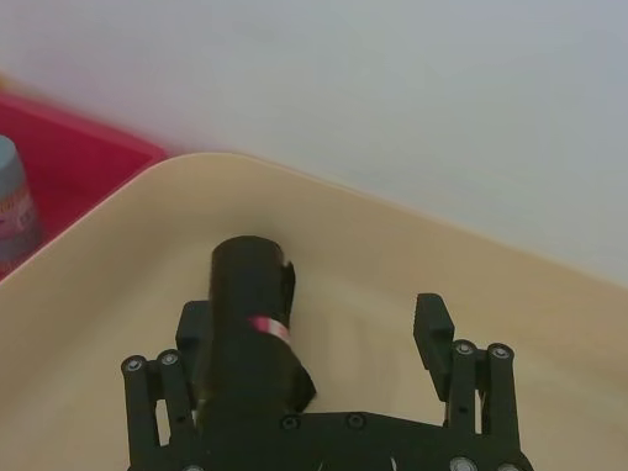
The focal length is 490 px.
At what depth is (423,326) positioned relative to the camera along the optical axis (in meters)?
0.166

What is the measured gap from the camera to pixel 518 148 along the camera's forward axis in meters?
0.242

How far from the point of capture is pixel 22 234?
0.982ft

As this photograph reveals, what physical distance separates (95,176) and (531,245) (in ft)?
0.953

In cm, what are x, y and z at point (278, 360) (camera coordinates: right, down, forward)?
(-1.7, 6.0, 23.2)

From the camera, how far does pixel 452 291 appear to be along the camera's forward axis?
0.300 meters

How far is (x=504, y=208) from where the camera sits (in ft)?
0.867

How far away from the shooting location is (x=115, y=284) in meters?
0.287

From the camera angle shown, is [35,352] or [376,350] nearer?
[35,352]

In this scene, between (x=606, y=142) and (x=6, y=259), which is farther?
(x=6, y=259)

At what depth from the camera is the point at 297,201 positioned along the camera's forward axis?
0.307m

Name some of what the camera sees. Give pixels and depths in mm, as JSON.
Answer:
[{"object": "bag", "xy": [247, 321], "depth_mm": 247}]

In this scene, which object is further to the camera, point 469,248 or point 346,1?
point 469,248

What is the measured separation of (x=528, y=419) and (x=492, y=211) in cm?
12.0

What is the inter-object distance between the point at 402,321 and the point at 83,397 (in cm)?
19.4

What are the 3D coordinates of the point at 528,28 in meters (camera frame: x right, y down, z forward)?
(0.092, -0.089, 0.207)

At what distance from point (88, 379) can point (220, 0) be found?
225 millimetres

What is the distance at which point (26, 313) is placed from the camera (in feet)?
0.757
